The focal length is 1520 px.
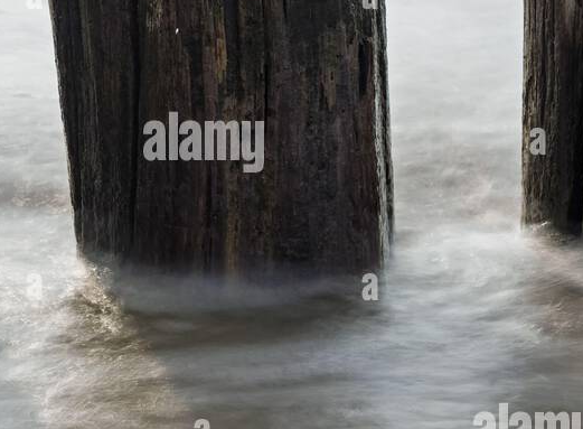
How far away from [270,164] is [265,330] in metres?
0.43

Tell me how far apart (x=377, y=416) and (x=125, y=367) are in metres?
0.63

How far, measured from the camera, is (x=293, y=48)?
12.0 feet

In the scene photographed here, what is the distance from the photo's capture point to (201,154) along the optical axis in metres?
3.73

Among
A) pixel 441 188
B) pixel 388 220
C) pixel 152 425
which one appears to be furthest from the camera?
pixel 441 188

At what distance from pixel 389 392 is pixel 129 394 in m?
0.62

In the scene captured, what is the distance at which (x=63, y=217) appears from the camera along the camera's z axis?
15.1 ft

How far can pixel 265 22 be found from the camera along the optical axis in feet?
11.9

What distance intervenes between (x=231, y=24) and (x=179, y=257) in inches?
25.0

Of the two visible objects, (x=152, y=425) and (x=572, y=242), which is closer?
(x=152, y=425)

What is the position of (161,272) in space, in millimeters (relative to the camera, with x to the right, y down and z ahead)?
(-334, 150, 3911)

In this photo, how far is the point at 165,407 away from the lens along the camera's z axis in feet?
11.6

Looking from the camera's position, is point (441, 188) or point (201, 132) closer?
point (201, 132)

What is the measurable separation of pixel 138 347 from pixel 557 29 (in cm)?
140

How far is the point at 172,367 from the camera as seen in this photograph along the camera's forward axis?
3719mm

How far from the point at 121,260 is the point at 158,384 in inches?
18.6

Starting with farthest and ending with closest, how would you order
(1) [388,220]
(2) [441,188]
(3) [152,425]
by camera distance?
(2) [441,188] > (1) [388,220] > (3) [152,425]

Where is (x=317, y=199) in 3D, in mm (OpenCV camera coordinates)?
(64, -36, 3818)

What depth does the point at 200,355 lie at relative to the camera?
12.3 feet

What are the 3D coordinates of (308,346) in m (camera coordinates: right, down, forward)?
(0.04, 0.33, 3.81)

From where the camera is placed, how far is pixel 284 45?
3645 mm

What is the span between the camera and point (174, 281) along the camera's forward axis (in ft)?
12.8
